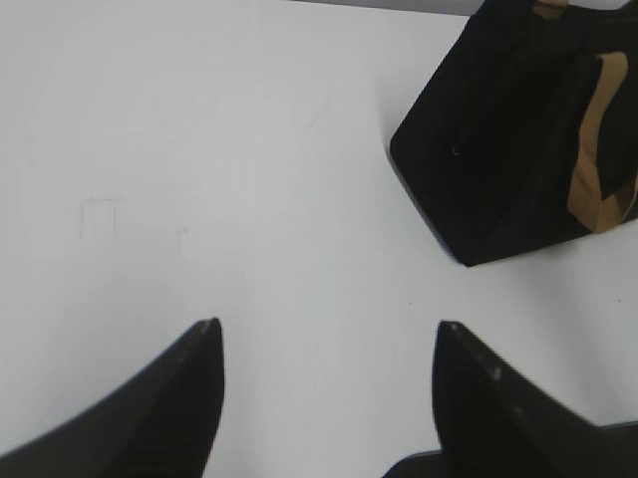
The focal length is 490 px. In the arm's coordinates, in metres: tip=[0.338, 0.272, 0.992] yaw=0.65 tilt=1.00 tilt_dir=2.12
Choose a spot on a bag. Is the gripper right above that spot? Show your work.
Bag: pixel (518, 139)
Going straight down, the gripper lands: below the image
Gap right in the image ≈ 0.138 m
Gap up in the image ≈ 0.188 m
Image right, in the arm's axes = (cos(yaw), sin(yaw)) = (cos(0.65), sin(0.65)) = (0.796, 0.605)
Image up, in the arm's axes = (-sin(yaw), cos(yaw)) = (-0.605, 0.796)
Move = gap right * image right + gap up * image up = 0.138 * (0.796, 0.605) + 0.188 * (-0.605, 0.796) = (-0.004, 0.233) m
Target = tip + move = (0.338, 0.272) + (-0.004, 0.233) = (0.334, 0.505) m
Length of the move = sqrt((-0.004)^2 + 0.233^2) = 0.233 m
Lined up (within 0.02 m)? 0.233 >= 0.02, so no
